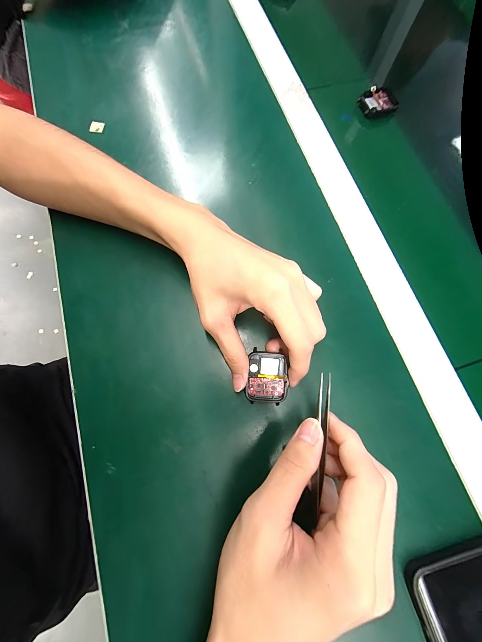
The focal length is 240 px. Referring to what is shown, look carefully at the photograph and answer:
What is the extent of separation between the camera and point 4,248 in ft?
3.557

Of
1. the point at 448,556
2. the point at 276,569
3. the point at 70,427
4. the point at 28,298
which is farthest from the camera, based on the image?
the point at 28,298

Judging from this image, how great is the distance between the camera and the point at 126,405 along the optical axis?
213 millimetres

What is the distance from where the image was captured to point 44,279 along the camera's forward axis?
1.055m

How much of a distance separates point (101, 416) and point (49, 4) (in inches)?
23.15

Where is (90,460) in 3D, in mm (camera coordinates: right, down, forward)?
(-127, 118, 202)

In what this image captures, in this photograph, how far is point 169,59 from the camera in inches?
13.20

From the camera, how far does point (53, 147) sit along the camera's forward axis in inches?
8.40

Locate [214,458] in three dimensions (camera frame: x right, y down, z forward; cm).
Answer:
(-2.2, 11.6, 20.3)

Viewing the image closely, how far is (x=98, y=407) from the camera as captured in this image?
0.706ft

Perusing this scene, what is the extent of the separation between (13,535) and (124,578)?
155 mm

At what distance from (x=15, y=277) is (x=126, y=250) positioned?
1182mm

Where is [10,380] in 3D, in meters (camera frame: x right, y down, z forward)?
(-0.341, 0.088, 0.355)

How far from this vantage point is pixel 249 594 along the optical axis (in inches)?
4.98

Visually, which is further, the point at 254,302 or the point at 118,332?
the point at 118,332

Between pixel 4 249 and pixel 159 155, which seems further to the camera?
pixel 4 249

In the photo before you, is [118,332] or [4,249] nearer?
[118,332]

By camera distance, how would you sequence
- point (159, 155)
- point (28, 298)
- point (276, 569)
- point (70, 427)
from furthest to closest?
point (28, 298), point (70, 427), point (159, 155), point (276, 569)

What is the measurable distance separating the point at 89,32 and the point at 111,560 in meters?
0.614

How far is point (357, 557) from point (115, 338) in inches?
8.85

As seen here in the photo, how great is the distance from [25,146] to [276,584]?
37.1cm

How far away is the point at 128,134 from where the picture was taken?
0.292 metres

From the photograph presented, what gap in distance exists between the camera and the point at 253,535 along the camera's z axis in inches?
5.33
